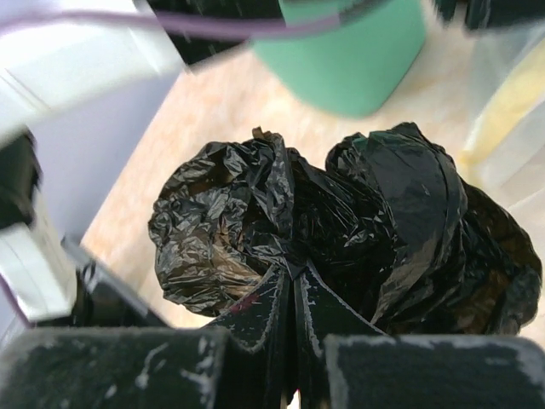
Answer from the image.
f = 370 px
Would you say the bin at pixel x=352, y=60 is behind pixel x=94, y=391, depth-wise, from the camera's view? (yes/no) yes
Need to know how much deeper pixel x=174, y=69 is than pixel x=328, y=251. 5.1 in
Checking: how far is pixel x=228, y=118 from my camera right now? 26.6 in
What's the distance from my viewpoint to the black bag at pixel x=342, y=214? 5.3 in
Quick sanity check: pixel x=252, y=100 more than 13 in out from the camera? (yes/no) yes
